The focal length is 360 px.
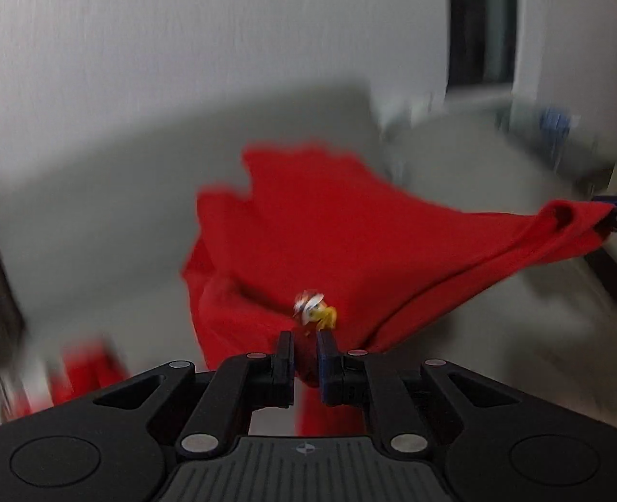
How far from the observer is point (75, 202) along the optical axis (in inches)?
21.90

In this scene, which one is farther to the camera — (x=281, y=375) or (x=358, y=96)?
(x=358, y=96)

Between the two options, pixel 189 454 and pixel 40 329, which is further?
pixel 40 329

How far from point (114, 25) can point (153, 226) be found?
0.397m

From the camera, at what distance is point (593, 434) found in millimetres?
49

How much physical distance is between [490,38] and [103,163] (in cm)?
106.4

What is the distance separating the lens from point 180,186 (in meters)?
0.616

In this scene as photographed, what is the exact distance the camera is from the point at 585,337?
0.379 meters

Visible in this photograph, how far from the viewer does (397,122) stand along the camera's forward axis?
2.563 feet

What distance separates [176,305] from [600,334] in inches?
24.94

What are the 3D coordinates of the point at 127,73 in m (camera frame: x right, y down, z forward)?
(-0.345, -0.341, 0.567)

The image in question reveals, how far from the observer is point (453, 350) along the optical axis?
41.2cm

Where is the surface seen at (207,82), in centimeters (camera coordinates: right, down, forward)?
(-19.8, -33.4, 63.8)

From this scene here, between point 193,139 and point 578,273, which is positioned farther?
point 193,139

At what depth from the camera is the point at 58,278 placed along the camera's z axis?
58.0cm

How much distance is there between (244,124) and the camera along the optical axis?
62.2 centimetres

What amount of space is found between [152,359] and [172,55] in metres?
0.540
